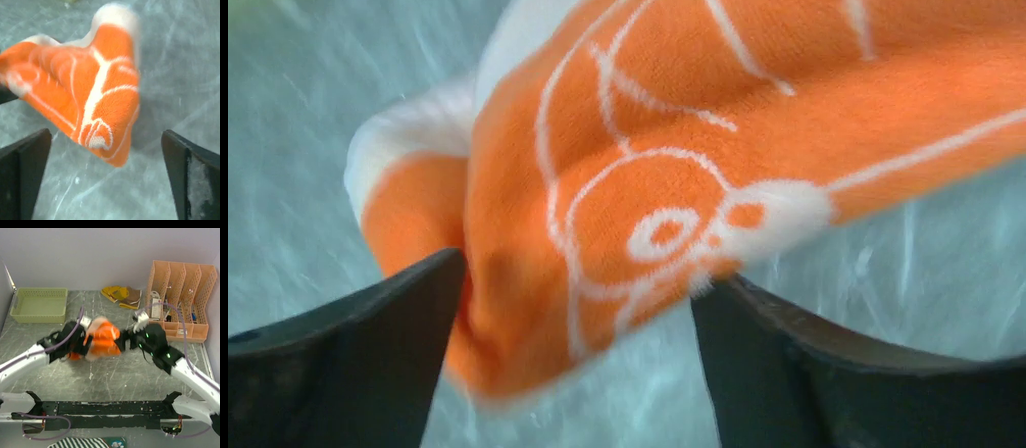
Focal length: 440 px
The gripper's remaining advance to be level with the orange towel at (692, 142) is 10 mm.
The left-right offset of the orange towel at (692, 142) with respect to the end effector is 33 mm right.
